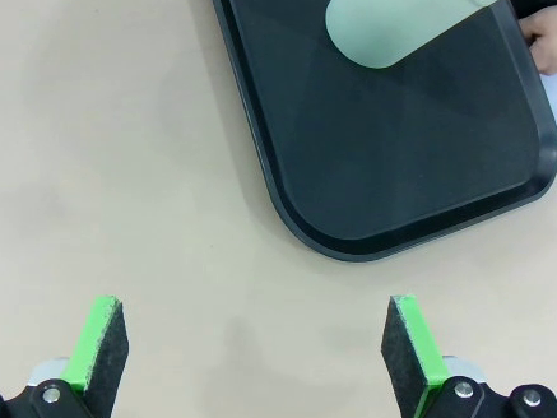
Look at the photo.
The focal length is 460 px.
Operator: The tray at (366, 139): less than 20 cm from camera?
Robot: No.
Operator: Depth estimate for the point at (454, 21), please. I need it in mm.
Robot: 236
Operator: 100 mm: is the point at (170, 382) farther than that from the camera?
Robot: Yes.
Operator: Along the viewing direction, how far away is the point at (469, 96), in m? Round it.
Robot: 0.34
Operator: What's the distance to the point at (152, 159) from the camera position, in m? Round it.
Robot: 0.27
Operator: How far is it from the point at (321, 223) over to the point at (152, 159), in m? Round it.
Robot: 0.11
